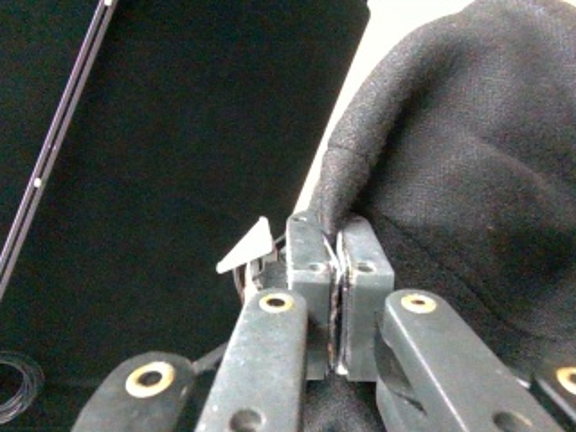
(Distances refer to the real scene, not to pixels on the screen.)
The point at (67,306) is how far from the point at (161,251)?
Approx. 33.0 cm.

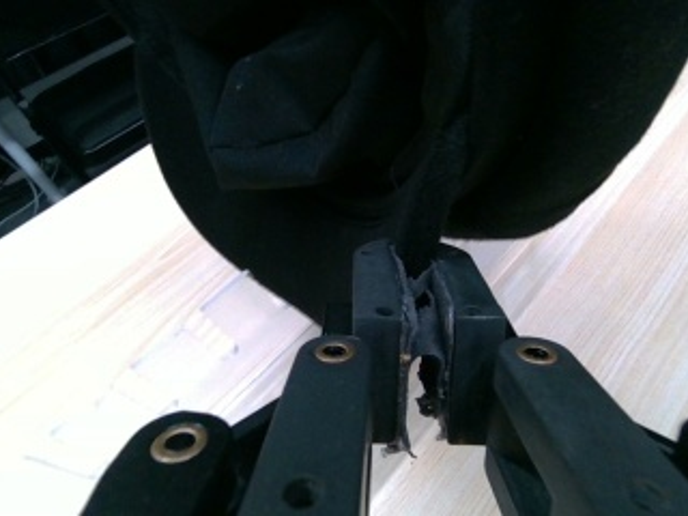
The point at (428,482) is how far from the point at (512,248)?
Approx. 15.2 cm.

